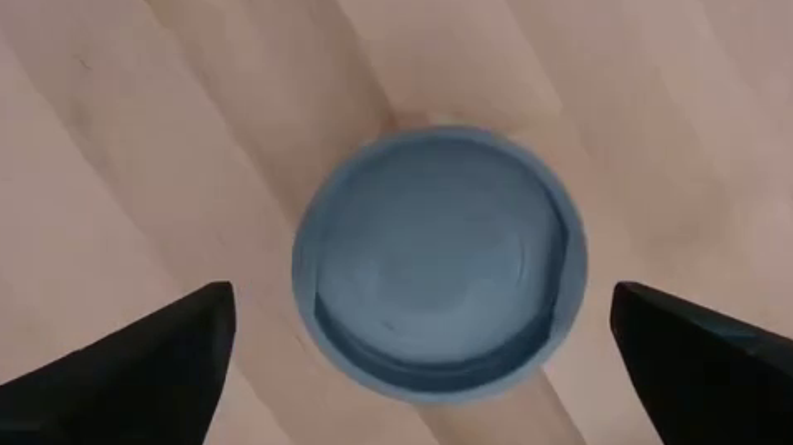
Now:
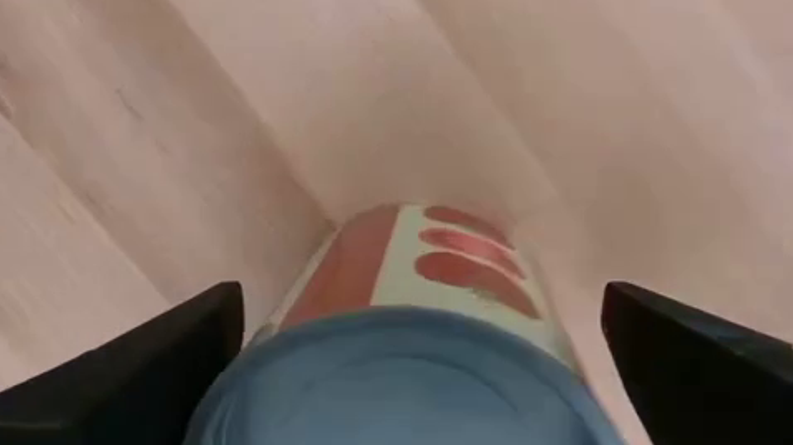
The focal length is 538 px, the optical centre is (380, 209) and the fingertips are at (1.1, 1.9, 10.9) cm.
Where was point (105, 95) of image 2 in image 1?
out of view
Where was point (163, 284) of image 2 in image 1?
[251, 150]
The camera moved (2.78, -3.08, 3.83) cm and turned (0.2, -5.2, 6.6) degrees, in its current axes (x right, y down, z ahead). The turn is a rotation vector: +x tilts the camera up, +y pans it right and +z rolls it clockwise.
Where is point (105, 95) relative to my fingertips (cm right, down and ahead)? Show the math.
In image 1: out of view, so can't triangulate
Depth by eye ≈ 12.1 cm
Right of the camera = (x − centre x) × depth ÷ focal length = (105 − 380) × 12.1 ÷ 538 = -6.2 cm
Down from the camera = (y − centre y) × depth ÷ focal length = (95 − 209) × 12.1 ÷ 538 = -2.6 cm
From the fingertips = (right, down, depth) − fingertips = (-6.2, -2.6, 12.1) − (1.1, 1.9, 10.9) = (-7.3, -4.5, 1.2) cm
Between the fingers? no
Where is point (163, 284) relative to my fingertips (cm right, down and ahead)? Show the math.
In image 1: (251, 150)
Lens distortion: small
With the camera's turn undone = (251, 150) rotated by (-0.2, 5.2, -6.6) degrees = (296, 165)
Disparity in x = 296 − 163 = 133 px
Pixels from centre = 296 − 380 = -84 px
Depth = (focal length × move right − pixels from centre × move ahead) ÷ disparity = (538 × 2.78 − (-84) × 3.83) ÷ 133 = (1495.64 − (-321.72)) ÷ 133 = 1817.36 ÷ 133 = 13.7 cm
Right of the camera = (x − centre x) × depth ÷ focal length = (163 − 380) × 13.7 ÷ 538 = -5.5 cm
Down from the camera = (y − centre y) × depth ÷ focal length = (284 − 209) × 13.7 ÷ 538 = 1.9 cm
From the fingertips = (right, down, depth) − fingertips = (-5.5, 1.9, 13.7) − (1.1, 1.9, 10.9) = (-6.6, 0.0, 2.8) cm
Between the fingers? no
